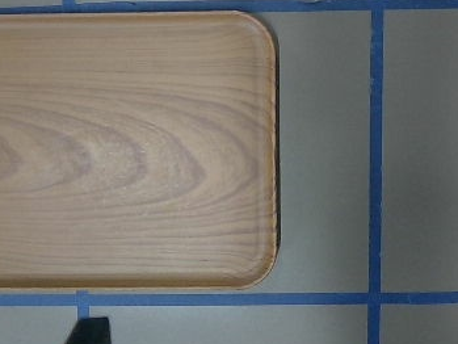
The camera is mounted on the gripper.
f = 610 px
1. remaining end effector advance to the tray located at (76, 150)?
0.336 m ahead.
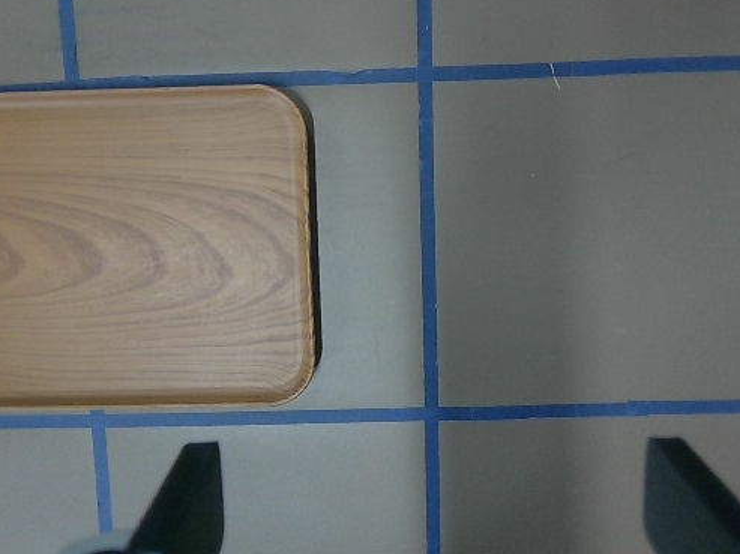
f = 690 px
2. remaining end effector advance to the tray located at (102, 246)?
0.334 m ahead.
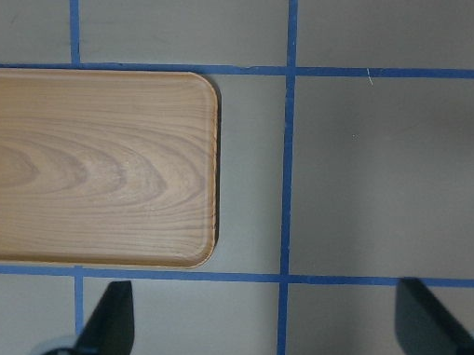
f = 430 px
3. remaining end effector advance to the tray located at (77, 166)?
0.341 m ahead.
